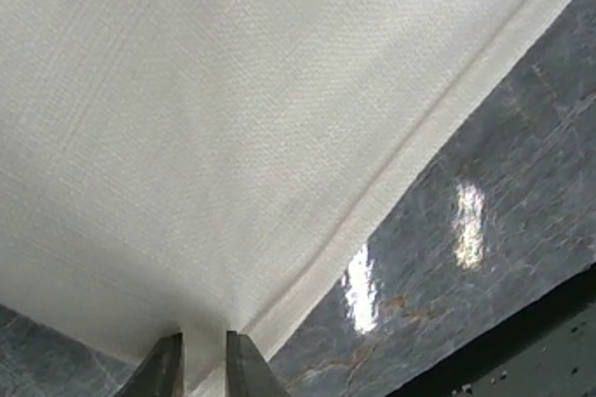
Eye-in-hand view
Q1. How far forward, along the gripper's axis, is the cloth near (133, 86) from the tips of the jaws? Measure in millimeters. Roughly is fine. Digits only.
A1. 36

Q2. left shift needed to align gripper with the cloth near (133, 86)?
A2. Yes.

